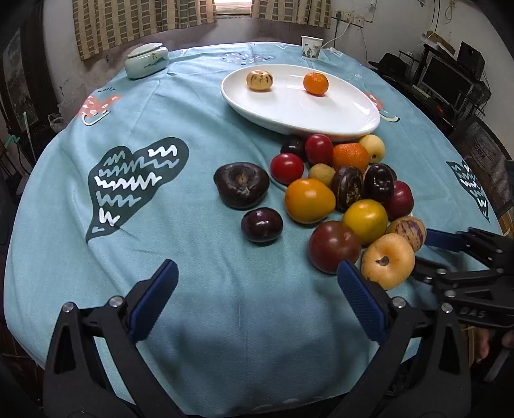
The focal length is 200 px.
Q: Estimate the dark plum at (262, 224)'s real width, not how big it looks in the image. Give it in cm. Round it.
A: It measures about 3 cm.
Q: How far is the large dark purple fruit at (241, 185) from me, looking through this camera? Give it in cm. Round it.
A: Roughly 17 cm.
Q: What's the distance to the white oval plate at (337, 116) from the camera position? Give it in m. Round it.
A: It's about 0.27 m away.
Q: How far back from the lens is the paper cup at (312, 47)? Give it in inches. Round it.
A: Roughly 18 in.
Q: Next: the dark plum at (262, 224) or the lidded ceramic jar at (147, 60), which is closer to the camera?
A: That's the dark plum.
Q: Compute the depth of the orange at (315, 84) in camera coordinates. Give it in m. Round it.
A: It's about 0.29 m away.
